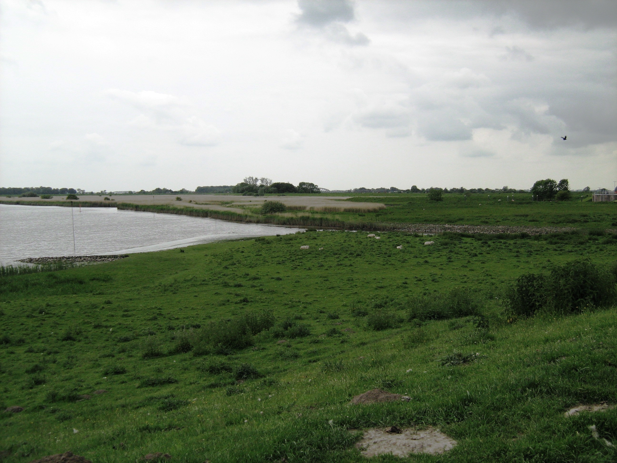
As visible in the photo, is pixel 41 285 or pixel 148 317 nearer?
pixel 148 317

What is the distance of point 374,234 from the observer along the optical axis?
51094mm

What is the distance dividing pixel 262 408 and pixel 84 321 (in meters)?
14.7

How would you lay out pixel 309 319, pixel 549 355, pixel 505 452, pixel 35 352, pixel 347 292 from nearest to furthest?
pixel 505 452 → pixel 549 355 → pixel 35 352 → pixel 309 319 → pixel 347 292

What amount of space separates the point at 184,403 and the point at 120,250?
46.5 m

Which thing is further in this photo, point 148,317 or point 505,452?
point 148,317

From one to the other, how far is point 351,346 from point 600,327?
7.62 m

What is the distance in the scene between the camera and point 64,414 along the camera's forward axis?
940cm

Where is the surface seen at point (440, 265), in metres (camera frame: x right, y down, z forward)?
(11.26, 2.89, 31.61)

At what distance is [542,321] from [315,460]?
31.6 ft

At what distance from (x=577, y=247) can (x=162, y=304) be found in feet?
128

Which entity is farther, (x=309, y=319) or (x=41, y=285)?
(x=41, y=285)

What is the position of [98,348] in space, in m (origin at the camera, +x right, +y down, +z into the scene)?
(-8.66, 4.84, 15.34)

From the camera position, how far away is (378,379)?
866 cm

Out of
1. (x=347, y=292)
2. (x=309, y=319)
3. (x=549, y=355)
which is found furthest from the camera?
(x=347, y=292)

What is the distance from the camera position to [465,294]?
17.8 meters

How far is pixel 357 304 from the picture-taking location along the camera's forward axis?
68.4 ft

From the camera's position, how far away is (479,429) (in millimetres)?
5746

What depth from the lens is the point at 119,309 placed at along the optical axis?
20.8m

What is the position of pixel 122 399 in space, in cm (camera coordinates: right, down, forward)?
(-526, 474, 1050)

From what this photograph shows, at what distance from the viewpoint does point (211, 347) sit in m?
14.6

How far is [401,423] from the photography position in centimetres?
632

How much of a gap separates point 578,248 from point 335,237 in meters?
25.4
